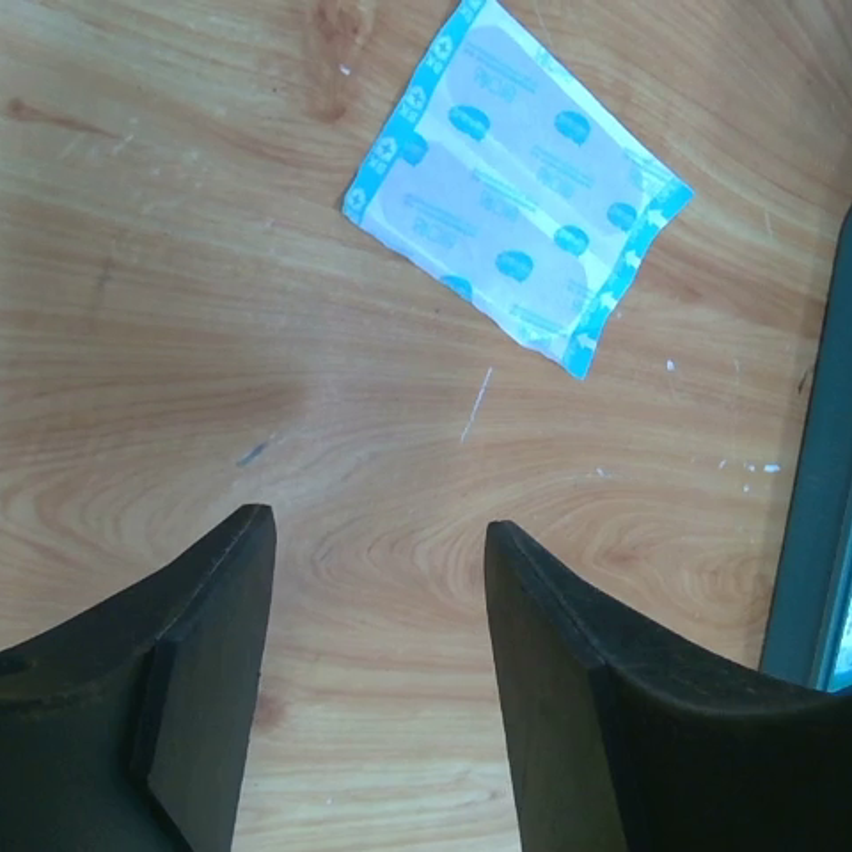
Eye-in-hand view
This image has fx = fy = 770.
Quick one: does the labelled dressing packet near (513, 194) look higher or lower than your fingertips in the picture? higher
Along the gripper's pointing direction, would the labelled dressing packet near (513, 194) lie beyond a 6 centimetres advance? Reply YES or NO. YES
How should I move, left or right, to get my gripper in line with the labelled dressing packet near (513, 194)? right
